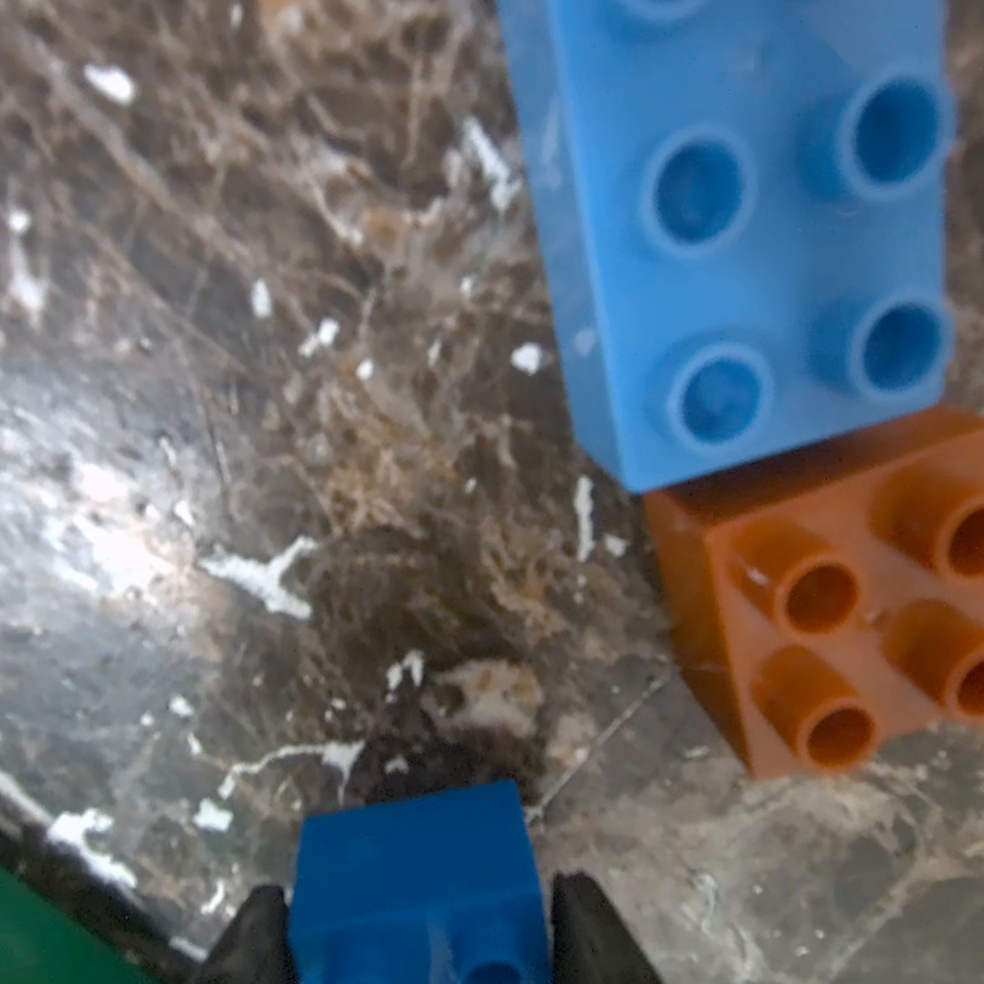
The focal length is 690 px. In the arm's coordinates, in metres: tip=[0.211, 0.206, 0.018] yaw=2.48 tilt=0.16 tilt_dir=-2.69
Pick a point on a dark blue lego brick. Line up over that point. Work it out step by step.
Dark blue lego brick: at (416, 911)
Going straight down, the gripper lands at: (426, 923)
Gap right in the picture ≈ -0.002 m
Gap up in the picture ≈ 0.011 m
Picture right, in the arm's axes = (cos(yaw), sin(yaw)) = (cos(2.48), sin(2.48)) = (-0.789, 0.614)
Picture up, in the arm's axes = (-sin(yaw), cos(yaw)) = (-0.614, -0.789)
Move = gap right * picture right + gap up * picture up = -0.002 * (-0.789, 0.614) + 0.011 * (-0.614, -0.789) = (-0.005, -0.010) m
Target = tip + move = (0.211, 0.206) + (-0.005, -0.010) = (0.206, 0.196) m
Distance to move = sqrt((-0.005)^2 + (-0.010)^2) = 0.011 m
Lined up to begin with (within 0.02 m)? 0.011 < 0.02, so yes
